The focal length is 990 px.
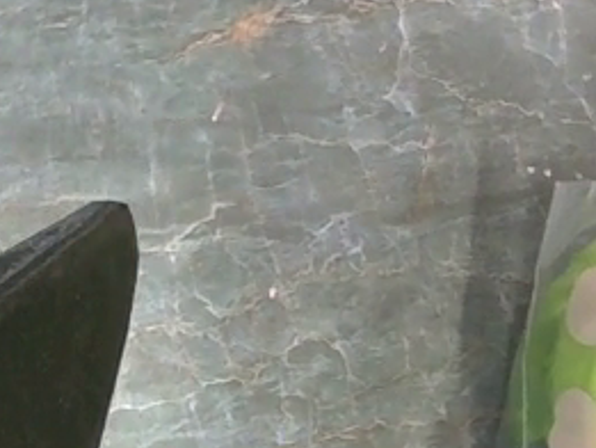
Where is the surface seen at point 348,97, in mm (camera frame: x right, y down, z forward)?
(21, -51, 393)

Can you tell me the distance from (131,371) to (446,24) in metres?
0.18

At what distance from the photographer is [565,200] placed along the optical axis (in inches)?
13.70

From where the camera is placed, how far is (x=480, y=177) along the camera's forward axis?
0.40 meters

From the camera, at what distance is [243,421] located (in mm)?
384

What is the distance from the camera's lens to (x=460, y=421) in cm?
39.1

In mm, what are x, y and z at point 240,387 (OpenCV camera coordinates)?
(-19, 60, 384)

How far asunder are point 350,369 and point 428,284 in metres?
0.04

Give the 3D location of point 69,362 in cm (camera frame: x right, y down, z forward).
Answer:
(-2.8, 1.7, 13.0)

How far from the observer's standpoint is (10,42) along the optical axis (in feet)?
1.25

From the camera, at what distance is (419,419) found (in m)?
0.39

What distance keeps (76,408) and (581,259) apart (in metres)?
0.24

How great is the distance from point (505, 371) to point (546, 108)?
4.26 inches

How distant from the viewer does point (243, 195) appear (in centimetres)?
38.8

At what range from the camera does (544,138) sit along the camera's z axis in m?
0.40

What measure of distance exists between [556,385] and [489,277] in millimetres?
70

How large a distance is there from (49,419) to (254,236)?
0.26 meters

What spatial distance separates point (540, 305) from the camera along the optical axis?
1.139ft
